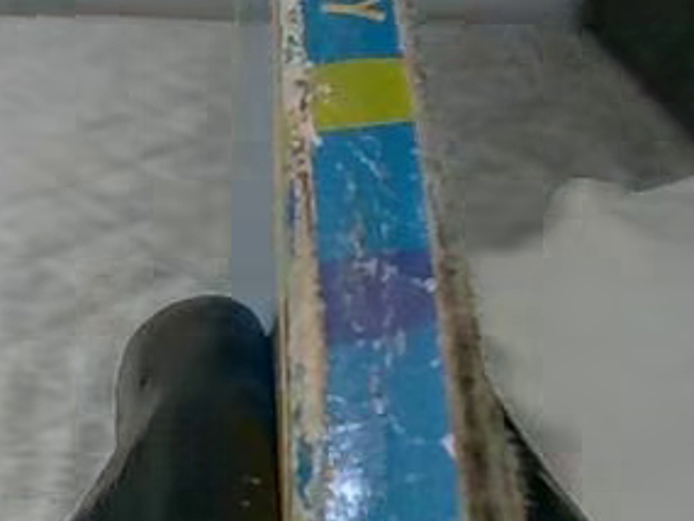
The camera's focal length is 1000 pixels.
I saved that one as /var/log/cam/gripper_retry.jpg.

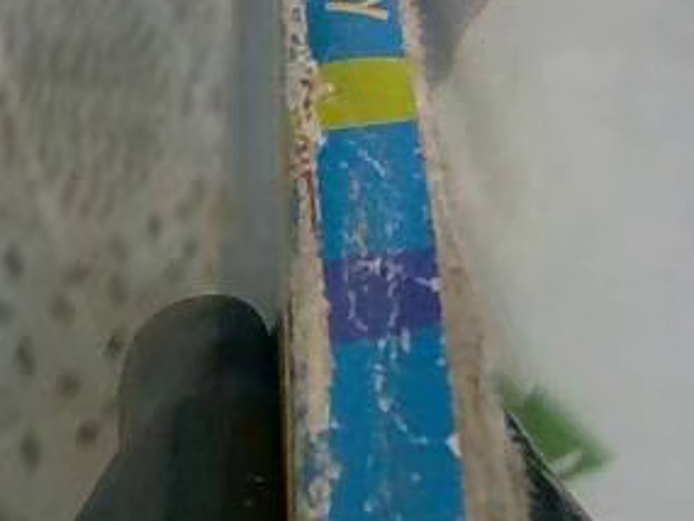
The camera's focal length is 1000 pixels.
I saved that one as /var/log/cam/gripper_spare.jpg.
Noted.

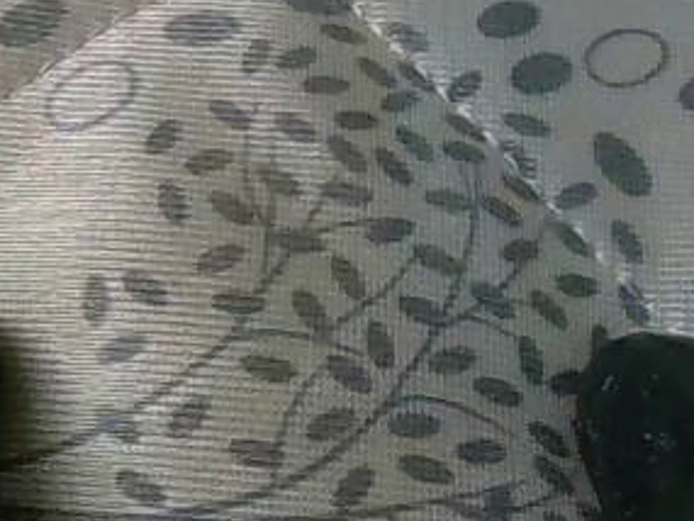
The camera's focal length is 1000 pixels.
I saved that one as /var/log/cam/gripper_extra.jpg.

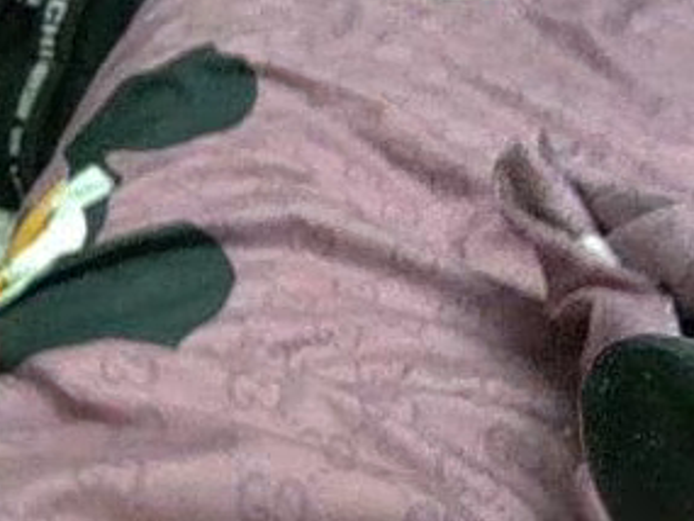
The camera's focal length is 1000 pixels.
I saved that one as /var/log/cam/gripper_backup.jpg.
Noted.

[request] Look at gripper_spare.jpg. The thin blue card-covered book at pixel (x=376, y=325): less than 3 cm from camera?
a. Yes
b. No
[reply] b.
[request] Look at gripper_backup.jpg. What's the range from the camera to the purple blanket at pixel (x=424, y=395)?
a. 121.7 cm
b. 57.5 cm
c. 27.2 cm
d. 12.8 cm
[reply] c.
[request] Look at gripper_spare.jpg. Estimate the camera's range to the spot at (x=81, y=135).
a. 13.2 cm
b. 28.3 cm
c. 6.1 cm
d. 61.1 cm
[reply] b.
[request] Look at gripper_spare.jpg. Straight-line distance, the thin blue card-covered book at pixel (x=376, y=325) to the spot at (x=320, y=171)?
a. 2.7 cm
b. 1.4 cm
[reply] b.
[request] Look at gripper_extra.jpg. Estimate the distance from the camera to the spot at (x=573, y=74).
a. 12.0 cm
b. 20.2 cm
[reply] a.
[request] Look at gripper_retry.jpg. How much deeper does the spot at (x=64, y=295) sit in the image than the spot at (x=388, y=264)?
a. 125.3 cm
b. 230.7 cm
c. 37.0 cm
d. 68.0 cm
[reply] d.
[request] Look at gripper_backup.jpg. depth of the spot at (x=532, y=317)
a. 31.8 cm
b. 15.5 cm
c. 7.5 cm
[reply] a.
